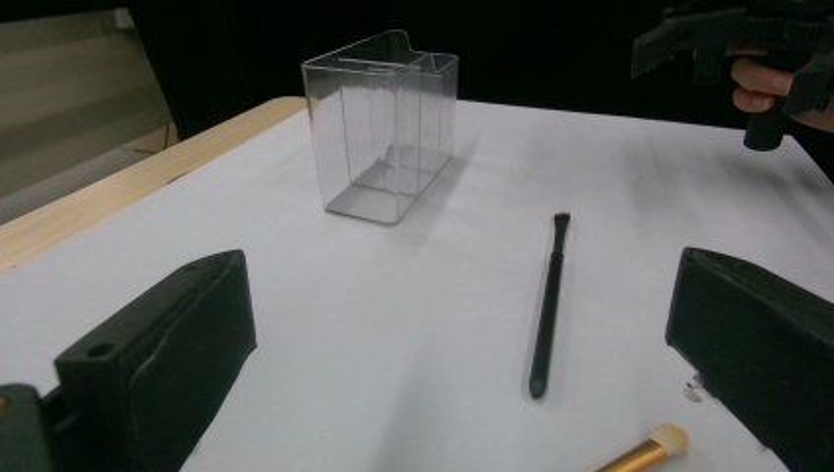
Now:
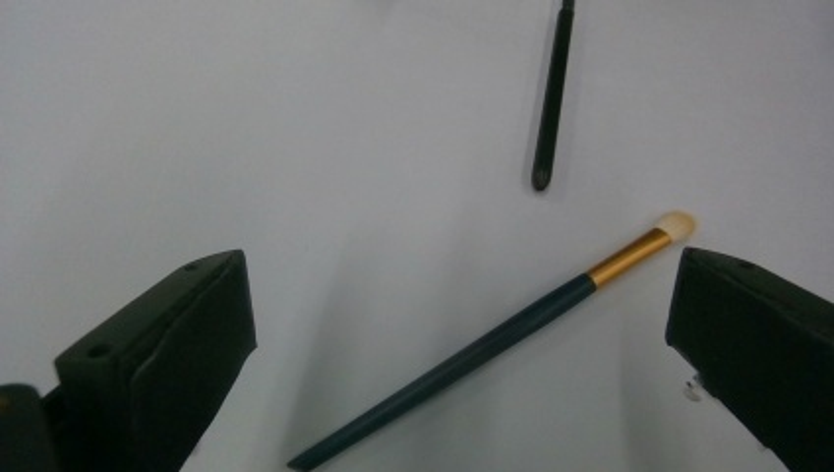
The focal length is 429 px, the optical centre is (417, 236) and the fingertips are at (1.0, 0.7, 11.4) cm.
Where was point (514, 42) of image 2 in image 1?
[515, 275]
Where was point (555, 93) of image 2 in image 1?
[549, 316]
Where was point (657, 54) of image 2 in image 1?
[638, 287]
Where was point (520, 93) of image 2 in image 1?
[519, 315]
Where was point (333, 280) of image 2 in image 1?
out of view
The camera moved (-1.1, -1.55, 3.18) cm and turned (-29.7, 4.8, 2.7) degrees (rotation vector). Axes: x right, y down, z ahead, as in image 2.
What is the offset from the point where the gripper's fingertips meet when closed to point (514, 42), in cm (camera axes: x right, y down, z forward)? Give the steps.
Match in image 1: (515, 275)
Lens distortion: small
Without the rotation = (515, 275) rotated by (29.7, -4.8, -2.7) degrees = (481, 37)
Parallax in x = 481 - 514 = -33 px
Pixels from centre = 481 - 417 = 64 px
Depth = (focal length * move right - pixels from centre * move ahead) / parallax = (429 * (-1.1) - 64 * 3.18) / (-33) = (-471.9 - 203.52) / (-33) = -675.42 / (-33) = 20.5 cm
Right of the camera = (x - centre x) * depth / focal length = (514 - 417) * 20.5 / 429 = 4.6 cm
Down from the camera = (y - centre y) * depth / focal length = (42 - 236) * 20.5 / 429 = -9.3 cm
From the fingertips = (right, down, depth) - fingertips = (4.6, -9.3, 20.5) - (1.0, 0.7, 11.4) = (3.6, -10.0, 9.1) cm
Is that point where the fingertips would close? no
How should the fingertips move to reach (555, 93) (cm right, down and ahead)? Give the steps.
Match in image 1: (549, 316)
Lens distortion: small
Without the rotation = (549, 316) rotated by (29.7, -4.8, -2.7) degrees = (513, 82)
Parallax in x = 513 - 555 = -42 px
Pixels from centre = 513 - 417 = 96 px
Depth = (focal length * move right - pixels from centre * move ahead) / parallax = (429 * (-1.1) - 96 * 3.18) / (-42) = (-471.9 - 305.28) / (-42) = -777.18 / (-42) = 18.5 cm
Right of the camera = (x - centre x) * depth / focal length = (555 - 417) * 18.5 / 429 = 6.0 cm
Down from the camera = (y - centre y) * depth / focal length = (93 - 236) * 18.5 / 429 = -6.2 cm
From the fingertips = (right, down, depth) - fingertips = (6.0, -6.2, 18.5) - (1.0, 0.7, 11.4) = (5.0, -6.9, 7.1) cm
Is that point where the fingertips would close? no
